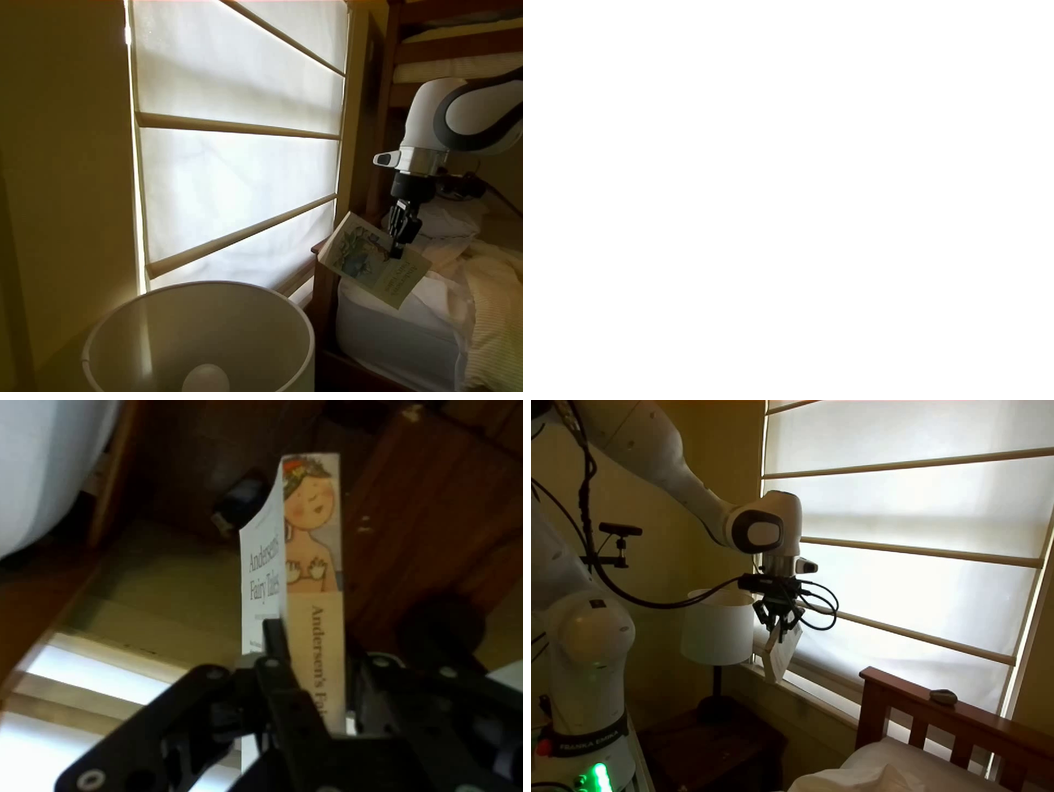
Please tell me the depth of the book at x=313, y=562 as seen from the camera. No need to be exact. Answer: 0.15 meters
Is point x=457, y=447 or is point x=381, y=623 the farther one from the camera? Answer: point x=381, y=623
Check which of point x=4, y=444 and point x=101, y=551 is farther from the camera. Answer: point x=101, y=551
